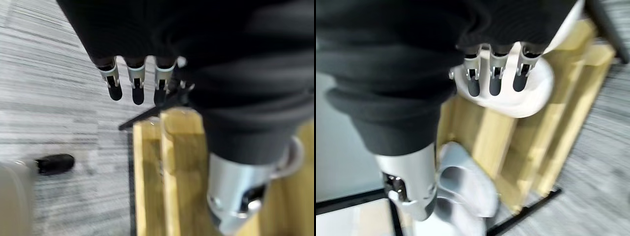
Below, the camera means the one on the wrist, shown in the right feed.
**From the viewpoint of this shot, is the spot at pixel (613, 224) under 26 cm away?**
No

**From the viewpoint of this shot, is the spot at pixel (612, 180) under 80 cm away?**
Yes

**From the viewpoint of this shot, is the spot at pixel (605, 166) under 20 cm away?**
No

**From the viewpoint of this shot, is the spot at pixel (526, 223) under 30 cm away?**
No

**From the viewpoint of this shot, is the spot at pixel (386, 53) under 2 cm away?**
No

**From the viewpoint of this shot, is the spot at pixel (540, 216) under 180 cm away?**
Yes

